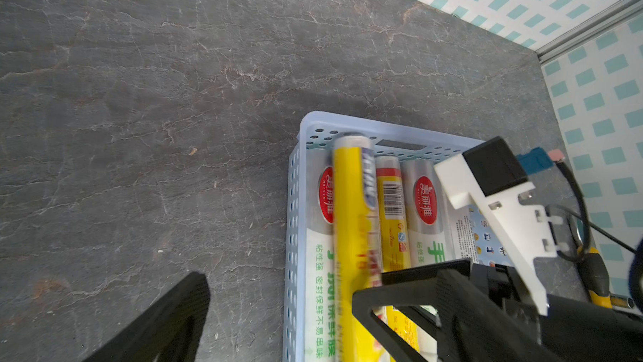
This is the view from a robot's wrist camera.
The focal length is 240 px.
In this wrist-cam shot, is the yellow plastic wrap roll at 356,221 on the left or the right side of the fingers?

The yellow plastic wrap roll at 356,221? right.

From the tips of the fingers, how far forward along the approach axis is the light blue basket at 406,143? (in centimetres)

The light blue basket is 17.9 centimeters ahead.

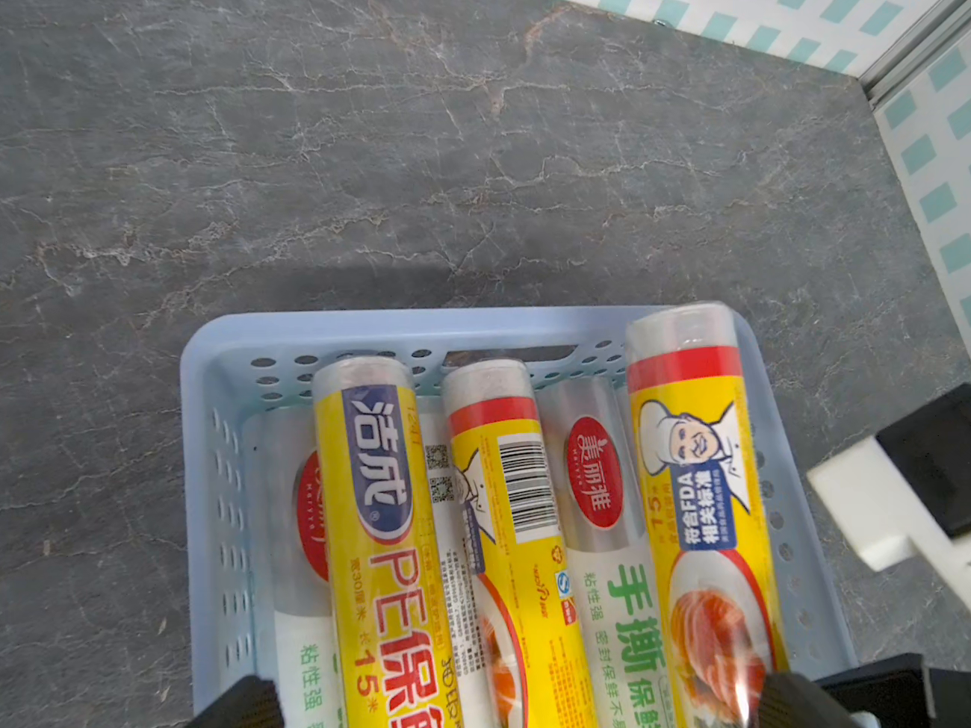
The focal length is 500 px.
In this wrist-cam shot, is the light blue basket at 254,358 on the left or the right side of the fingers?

The light blue basket? left.

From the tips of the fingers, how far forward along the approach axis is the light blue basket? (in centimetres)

The light blue basket is 10.8 centimeters ahead.

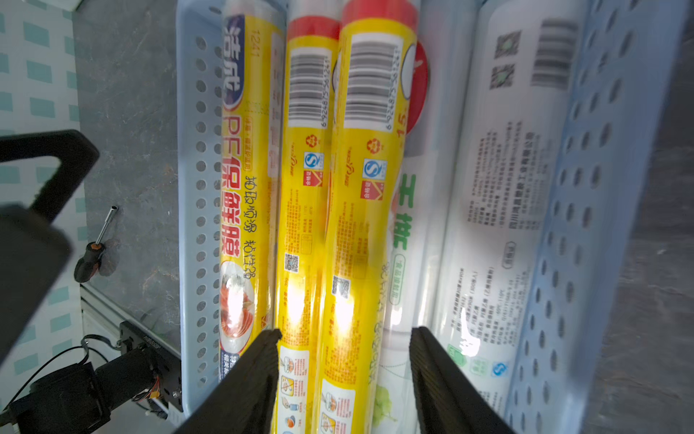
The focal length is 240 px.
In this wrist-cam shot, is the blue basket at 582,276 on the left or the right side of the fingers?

The blue basket at 582,276? right.

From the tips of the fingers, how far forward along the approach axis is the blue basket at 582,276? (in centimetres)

The blue basket at 582,276 is 1.4 centimeters ahead.

